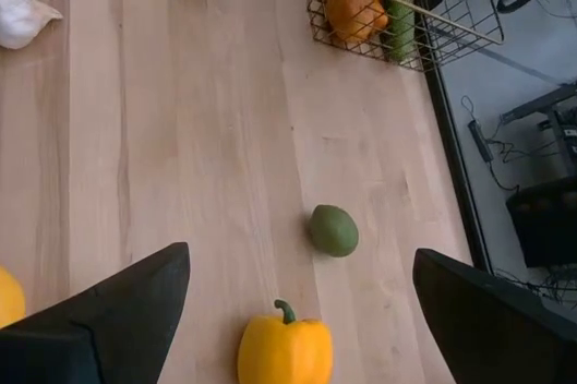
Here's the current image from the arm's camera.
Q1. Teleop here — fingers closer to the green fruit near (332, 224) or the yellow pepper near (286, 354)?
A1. yellow pepper

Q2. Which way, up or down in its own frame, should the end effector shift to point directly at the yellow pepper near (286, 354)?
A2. down

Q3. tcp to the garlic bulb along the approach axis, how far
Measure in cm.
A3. 20.2

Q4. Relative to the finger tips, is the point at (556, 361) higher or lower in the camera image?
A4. lower

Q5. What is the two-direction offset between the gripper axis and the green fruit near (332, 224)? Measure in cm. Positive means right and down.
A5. [5.0, 10.0]

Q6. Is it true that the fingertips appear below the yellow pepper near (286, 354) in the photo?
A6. no

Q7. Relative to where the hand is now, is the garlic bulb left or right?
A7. left

